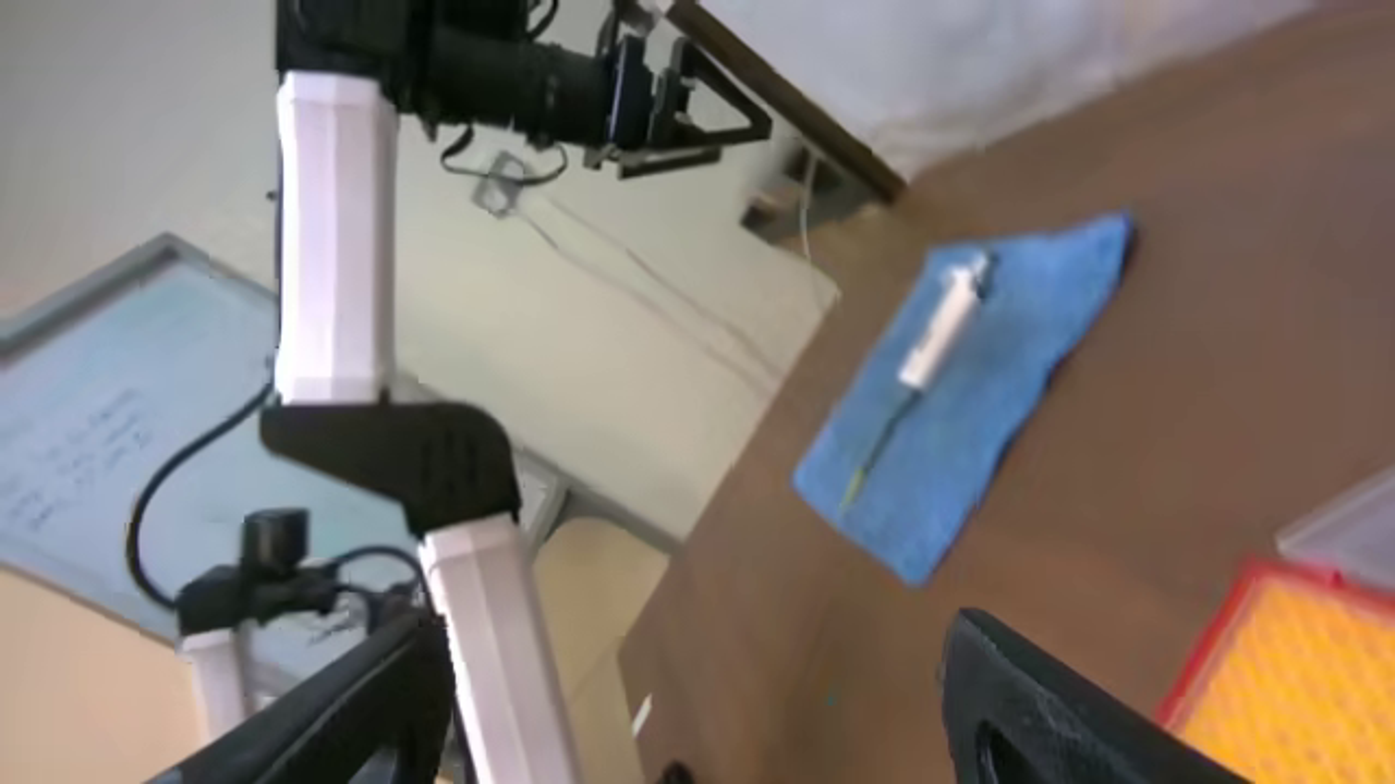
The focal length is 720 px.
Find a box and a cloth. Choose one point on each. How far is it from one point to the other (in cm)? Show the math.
Box: pixel (1308, 665), depth ~ 22.1 cm
Cloth: pixel (1025, 360), depth ~ 54.1 cm
Gap in the image plane ~ 12.7 cm
Depth gap = 54.1 - 22.1 = 32.0 cm
Distance = sqrt(gap in the image plane**2 + depth gap**2) = sqrt(12.7**2 + 32.0**2) = 34.4 cm
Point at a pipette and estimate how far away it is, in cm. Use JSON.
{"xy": [942, 327], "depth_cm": 63.3}
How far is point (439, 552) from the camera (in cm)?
39.7
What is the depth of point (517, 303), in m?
1.780
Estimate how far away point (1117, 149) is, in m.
0.590
